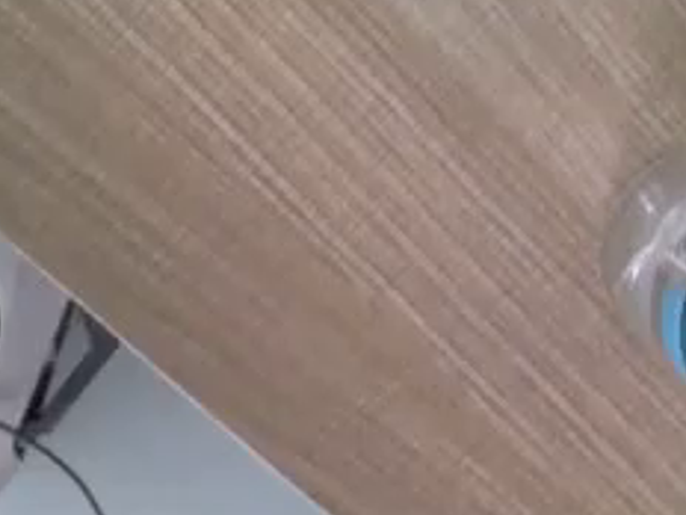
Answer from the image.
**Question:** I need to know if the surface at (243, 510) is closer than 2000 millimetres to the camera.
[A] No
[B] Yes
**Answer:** B

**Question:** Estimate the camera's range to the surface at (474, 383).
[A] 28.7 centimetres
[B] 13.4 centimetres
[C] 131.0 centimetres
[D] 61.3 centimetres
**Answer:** A

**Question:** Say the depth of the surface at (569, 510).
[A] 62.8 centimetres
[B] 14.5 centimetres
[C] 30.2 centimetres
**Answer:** C

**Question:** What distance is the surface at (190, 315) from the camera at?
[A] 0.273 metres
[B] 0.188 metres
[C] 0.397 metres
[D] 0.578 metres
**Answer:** A

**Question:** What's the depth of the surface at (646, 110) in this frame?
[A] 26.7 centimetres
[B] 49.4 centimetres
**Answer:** A

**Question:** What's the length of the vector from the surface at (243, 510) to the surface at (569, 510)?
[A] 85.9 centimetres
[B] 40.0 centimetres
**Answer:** A

